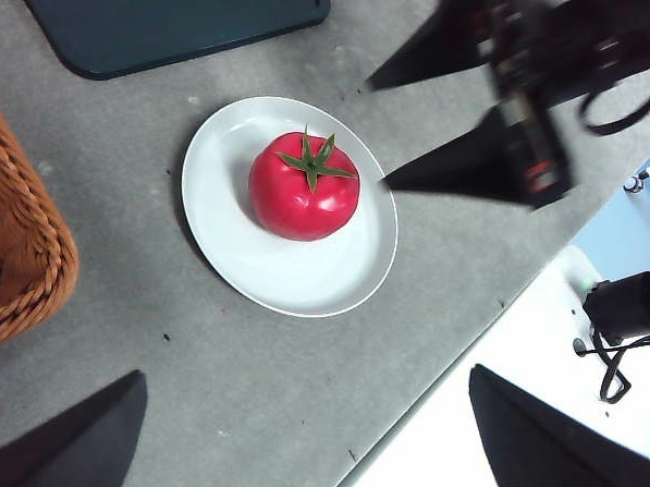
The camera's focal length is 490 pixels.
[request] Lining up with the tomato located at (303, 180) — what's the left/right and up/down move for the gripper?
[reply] left 0.2in and up 0.1in
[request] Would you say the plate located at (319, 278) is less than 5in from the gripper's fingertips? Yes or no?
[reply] no
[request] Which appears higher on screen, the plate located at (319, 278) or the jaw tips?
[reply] the plate located at (319, 278)
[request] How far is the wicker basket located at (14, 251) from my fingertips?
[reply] 8.9in
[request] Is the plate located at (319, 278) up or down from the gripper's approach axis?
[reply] down
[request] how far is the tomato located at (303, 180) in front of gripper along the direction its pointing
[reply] 9.5in
